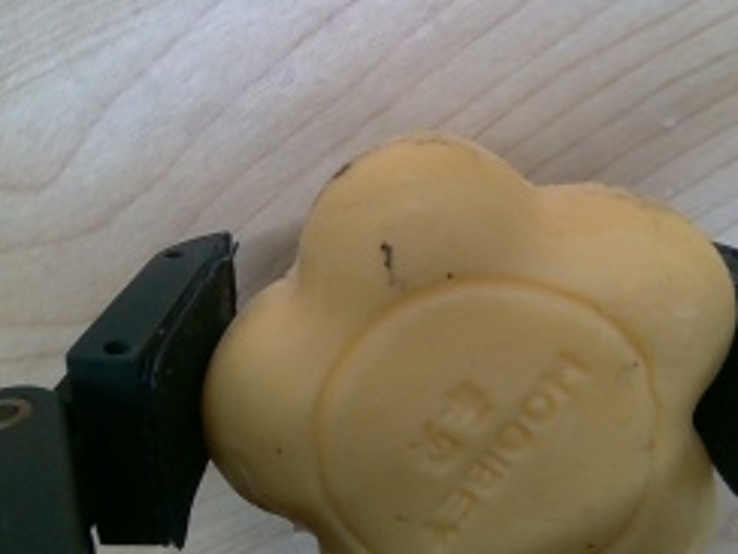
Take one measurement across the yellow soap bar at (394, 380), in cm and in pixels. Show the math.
Real size ≈ 5.0 cm
Edges: (212, 361), (690, 413)
Size in pixels = √((690 − 212)² + (413 − 361)²) = 481 px
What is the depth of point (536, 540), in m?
0.064
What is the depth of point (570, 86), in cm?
10.8
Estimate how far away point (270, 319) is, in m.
0.067
